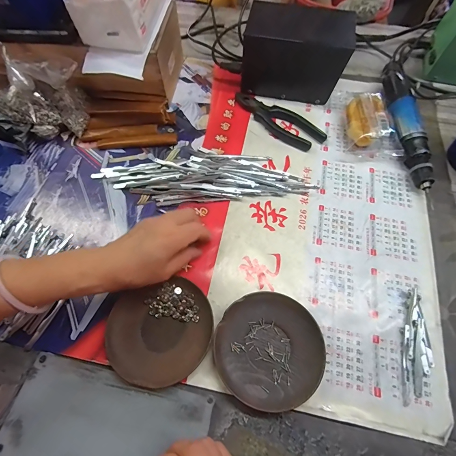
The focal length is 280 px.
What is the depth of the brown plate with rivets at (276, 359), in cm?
30.6
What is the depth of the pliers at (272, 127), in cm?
46.0
